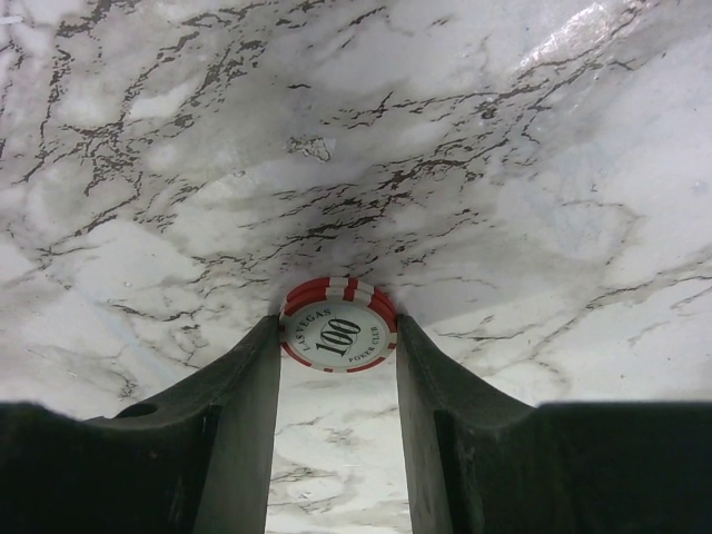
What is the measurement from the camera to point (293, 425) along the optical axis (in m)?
0.196

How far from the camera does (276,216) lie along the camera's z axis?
12.3cm

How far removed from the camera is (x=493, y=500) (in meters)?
0.046

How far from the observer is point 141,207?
123 millimetres

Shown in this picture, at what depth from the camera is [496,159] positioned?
11.0 centimetres

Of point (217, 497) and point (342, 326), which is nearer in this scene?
point (217, 497)

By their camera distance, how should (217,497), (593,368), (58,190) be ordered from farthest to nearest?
(593,368) → (58,190) → (217,497)

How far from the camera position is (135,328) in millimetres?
157

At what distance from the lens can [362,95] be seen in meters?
0.101

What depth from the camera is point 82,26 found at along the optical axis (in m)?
0.093

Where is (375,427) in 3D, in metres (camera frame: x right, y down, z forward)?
(0.007, 0.071, 0.196)

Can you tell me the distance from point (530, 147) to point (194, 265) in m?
0.102

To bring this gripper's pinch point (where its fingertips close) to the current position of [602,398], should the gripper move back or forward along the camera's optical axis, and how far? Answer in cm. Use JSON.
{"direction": "forward", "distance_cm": 2.7}

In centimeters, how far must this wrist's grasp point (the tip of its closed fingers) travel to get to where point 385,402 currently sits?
5.2

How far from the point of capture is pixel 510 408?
71mm

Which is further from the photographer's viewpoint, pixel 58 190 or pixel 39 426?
pixel 58 190

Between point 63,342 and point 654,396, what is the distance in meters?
0.232

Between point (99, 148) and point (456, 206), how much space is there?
95 mm

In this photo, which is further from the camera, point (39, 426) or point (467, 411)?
point (467, 411)

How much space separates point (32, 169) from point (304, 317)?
0.085 m

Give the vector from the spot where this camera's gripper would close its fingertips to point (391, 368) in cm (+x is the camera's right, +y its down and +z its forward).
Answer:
(1.8, 1.8, 1.8)

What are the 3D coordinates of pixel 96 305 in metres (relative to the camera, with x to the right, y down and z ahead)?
(-0.091, 0.012, 0.150)

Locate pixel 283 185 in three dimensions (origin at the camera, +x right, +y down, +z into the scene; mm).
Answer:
(-20, -22, 117)

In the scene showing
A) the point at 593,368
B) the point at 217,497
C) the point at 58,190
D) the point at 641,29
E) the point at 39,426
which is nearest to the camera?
the point at 39,426

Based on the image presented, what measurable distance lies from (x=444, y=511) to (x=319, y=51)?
0.092 meters

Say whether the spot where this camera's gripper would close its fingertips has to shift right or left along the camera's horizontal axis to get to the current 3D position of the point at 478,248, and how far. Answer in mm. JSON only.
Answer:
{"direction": "right", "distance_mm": 41}

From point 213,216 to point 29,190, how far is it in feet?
0.167
